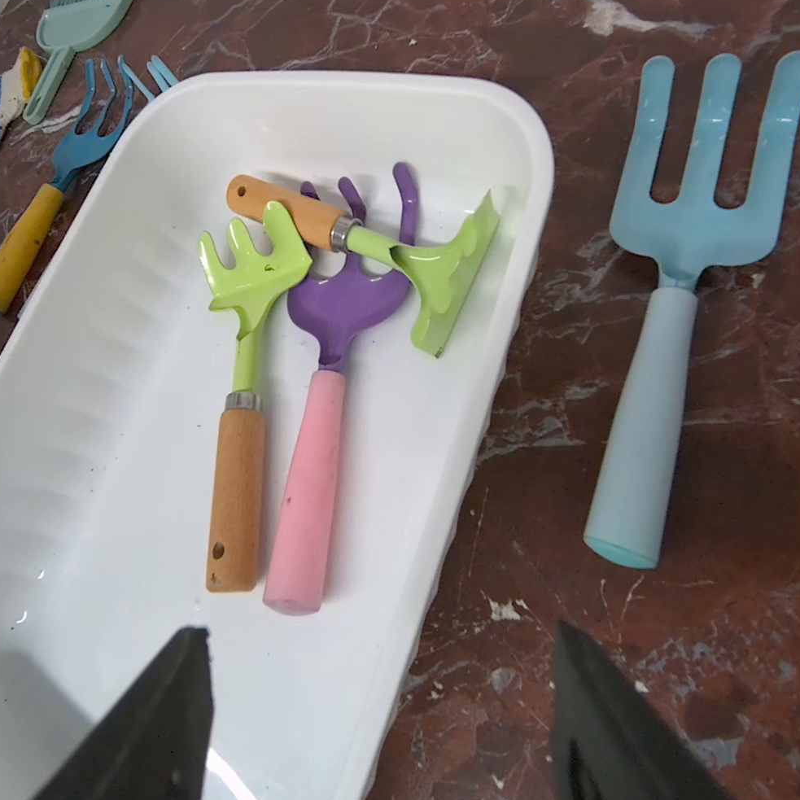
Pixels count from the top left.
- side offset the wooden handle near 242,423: left 68 millimetres
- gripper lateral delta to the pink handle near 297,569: left 34 millimetres
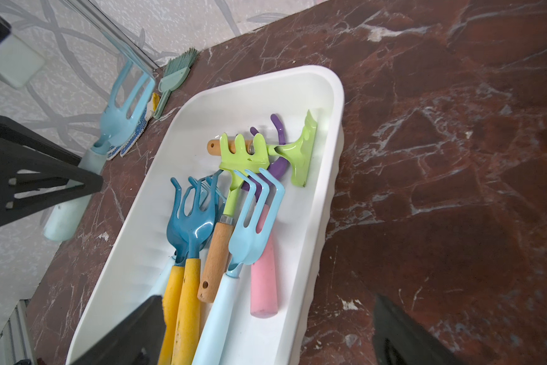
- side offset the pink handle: left 3 millimetres
